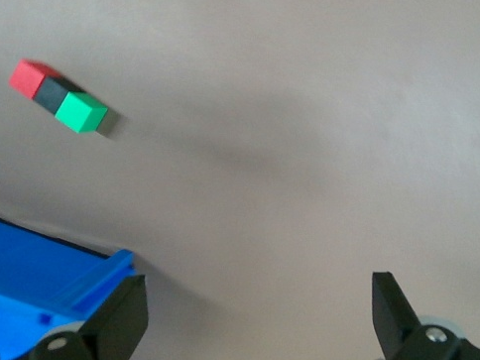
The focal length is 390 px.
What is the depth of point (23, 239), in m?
0.480
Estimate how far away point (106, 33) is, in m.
0.474
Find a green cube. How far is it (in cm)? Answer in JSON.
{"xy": [80, 113], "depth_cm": 44.2}
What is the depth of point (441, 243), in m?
0.459
